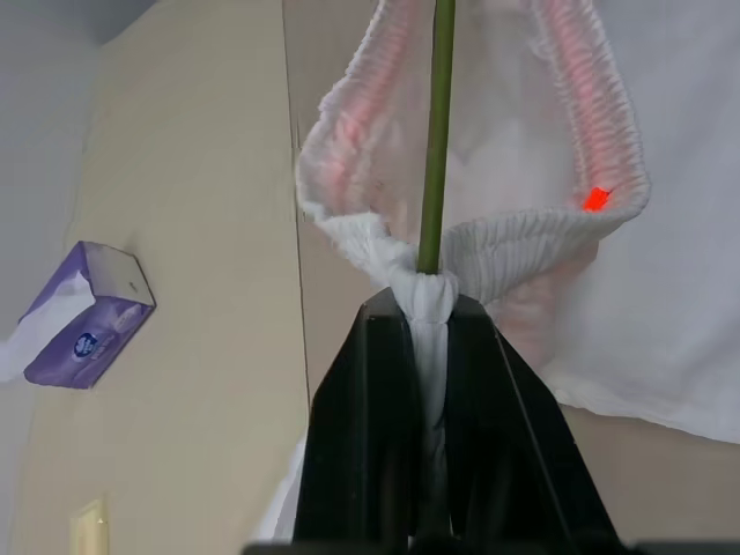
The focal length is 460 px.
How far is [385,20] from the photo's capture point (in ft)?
0.407

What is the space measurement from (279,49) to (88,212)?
329 mm

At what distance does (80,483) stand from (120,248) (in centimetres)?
24.5

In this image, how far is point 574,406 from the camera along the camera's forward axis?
8.45 inches

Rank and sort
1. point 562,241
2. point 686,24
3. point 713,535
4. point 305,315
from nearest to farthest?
point 562,241 → point 713,535 → point 686,24 → point 305,315

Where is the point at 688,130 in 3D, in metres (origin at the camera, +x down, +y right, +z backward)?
(-0.077, 0.166, -0.234)

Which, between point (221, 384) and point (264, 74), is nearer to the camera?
point (221, 384)

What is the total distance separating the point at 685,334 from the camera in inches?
8.02

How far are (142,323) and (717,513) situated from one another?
1.477 ft

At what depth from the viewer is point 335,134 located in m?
0.124

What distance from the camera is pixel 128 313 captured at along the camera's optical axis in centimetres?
42.1

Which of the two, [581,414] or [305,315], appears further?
[305,315]

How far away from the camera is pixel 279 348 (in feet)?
1.092

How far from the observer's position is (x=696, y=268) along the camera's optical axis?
0.209 metres

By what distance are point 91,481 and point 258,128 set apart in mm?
364

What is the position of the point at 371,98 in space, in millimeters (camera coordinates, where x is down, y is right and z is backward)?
(-50, 0, -128)

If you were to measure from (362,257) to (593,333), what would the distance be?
0.173 meters

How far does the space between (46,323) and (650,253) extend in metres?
0.471

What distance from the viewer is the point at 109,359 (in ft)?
1.433

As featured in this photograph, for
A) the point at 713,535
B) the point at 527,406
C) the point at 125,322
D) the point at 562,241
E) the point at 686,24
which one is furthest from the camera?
the point at 125,322

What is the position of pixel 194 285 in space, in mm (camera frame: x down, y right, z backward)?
(7, -162, -418)

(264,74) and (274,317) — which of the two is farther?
(264,74)

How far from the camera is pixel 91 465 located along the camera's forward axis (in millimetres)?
416
